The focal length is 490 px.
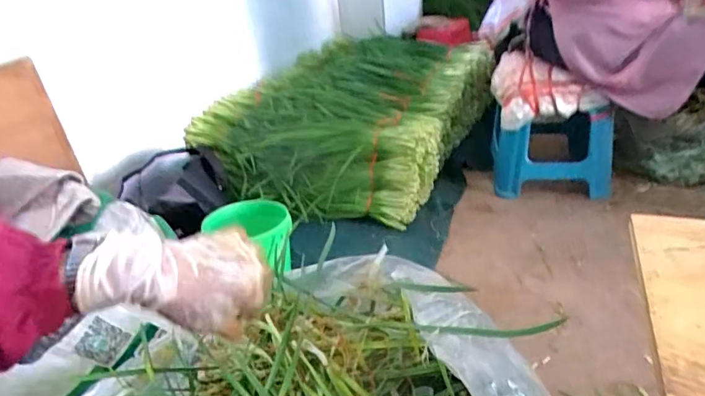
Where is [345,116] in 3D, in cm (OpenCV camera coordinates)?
(-2.5, -28.9, 172.3)

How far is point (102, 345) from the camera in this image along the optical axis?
677 mm

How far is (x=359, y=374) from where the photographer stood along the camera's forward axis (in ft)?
1.850

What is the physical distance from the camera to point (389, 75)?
2050 millimetres

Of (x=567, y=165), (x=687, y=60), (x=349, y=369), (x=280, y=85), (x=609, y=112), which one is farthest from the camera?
(x=280, y=85)

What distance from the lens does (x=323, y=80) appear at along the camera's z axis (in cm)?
182.0

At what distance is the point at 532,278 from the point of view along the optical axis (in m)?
1.145

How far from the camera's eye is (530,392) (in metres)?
0.406

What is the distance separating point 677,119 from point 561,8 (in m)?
0.469

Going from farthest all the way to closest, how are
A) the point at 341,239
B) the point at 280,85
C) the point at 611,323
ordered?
1. the point at 280,85
2. the point at 341,239
3. the point at 611,323

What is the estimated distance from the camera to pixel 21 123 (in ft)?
3.477

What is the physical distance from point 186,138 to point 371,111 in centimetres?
67.5

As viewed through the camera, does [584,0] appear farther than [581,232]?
No

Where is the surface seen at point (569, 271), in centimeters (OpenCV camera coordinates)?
(50.1, 16.9, 113.2)

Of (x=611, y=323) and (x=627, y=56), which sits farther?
(x=627, y=56)

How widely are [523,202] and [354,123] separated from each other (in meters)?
0.592

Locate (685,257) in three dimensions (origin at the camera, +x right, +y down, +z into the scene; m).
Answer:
(0.246, 0.044, 0.361)

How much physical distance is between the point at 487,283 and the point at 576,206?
0.392 m

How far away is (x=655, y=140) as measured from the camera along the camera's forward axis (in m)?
1.332

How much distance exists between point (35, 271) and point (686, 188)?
4.928 ft

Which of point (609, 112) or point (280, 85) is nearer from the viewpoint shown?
point (609, 112)

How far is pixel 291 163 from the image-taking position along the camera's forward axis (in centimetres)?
153.7

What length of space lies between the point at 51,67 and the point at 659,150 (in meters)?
1.630
